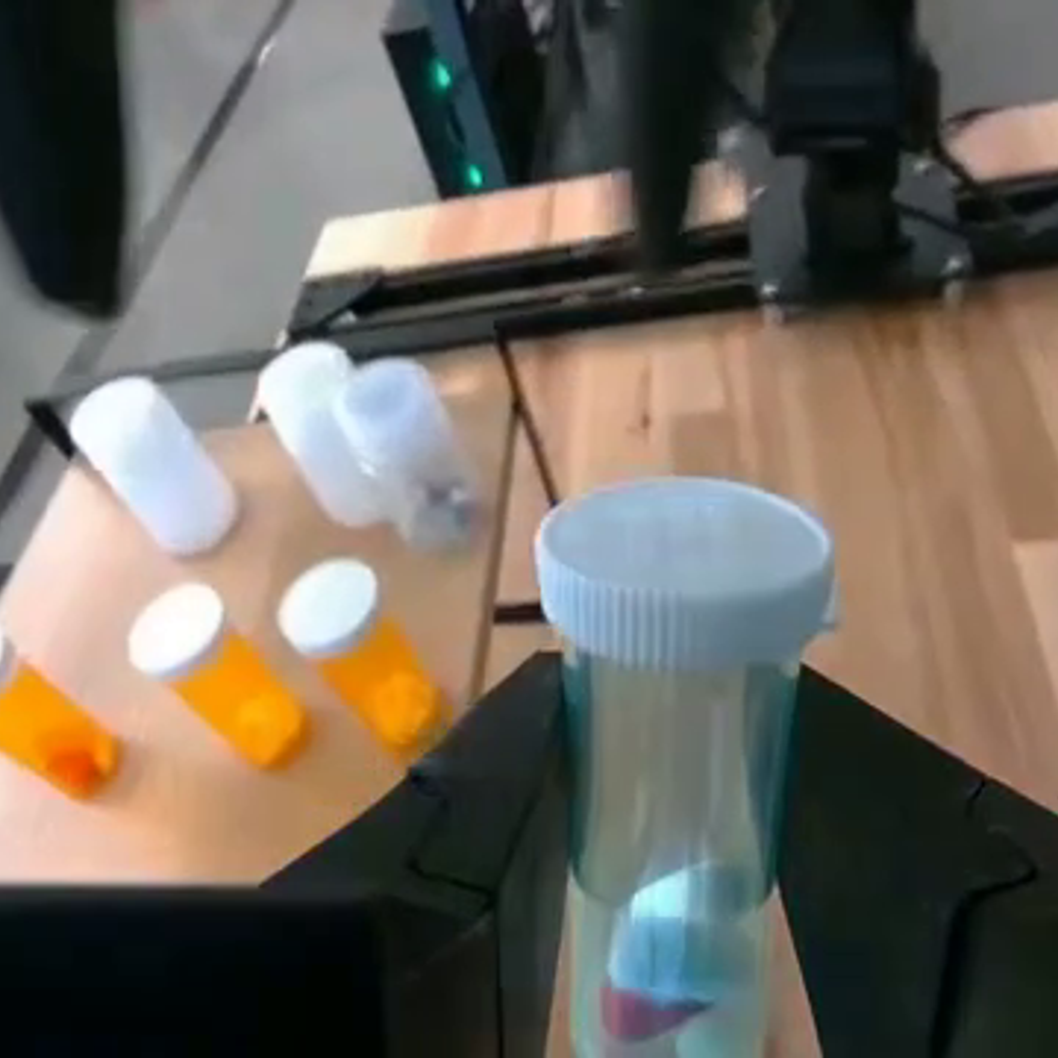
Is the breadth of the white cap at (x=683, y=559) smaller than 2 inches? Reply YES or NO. YES.
